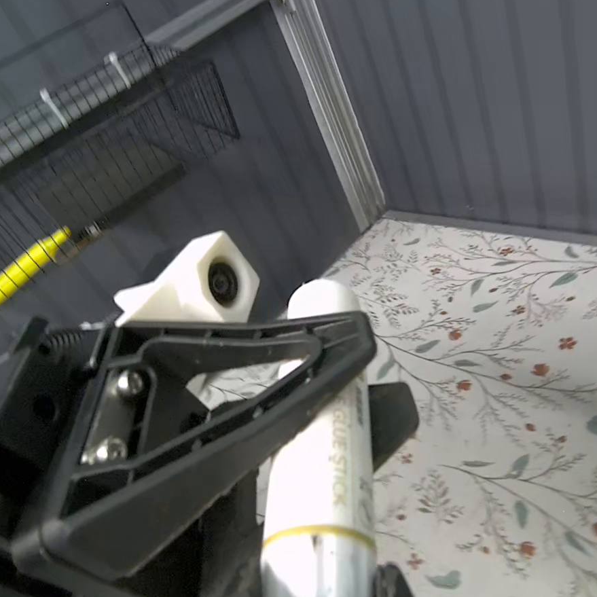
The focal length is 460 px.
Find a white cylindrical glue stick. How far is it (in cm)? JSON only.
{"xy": [318, 530], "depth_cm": 9.1}
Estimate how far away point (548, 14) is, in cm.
46.3
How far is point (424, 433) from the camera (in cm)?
45.9
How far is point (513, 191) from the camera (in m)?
0.631
